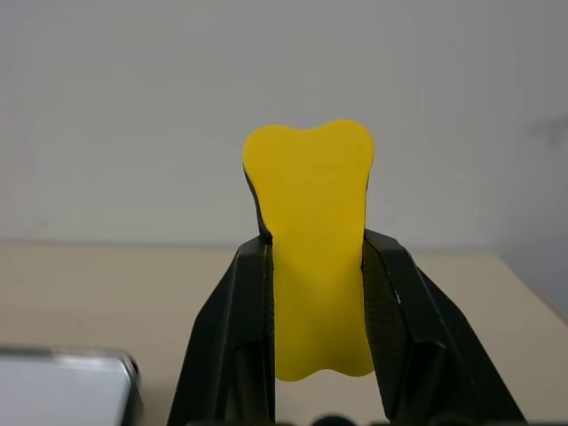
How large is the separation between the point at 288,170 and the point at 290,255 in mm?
23

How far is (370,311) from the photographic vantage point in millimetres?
85

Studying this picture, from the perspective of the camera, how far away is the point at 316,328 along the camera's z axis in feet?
0.300

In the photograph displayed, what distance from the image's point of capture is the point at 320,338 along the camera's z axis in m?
0.092

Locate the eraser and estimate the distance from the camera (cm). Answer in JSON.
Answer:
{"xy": [313, 257], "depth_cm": 9.2}

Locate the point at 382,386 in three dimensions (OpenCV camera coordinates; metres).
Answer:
(0.022, 0.036, 0.073)

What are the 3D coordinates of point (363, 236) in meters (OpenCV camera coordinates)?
(0.022, 0.006, 0.093)

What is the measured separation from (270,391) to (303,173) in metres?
0.054

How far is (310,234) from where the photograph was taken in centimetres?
9.3

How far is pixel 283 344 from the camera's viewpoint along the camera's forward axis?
9.1 centimetres

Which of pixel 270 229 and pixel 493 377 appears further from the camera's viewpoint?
pixel 270 229

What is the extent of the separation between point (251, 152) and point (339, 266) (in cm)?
3.9

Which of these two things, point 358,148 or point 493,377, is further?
point 358,148

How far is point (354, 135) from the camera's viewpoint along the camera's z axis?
98 mm

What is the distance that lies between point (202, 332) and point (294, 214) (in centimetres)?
4.1

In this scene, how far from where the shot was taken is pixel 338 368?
9.2cm

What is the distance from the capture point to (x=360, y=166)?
9.6cm
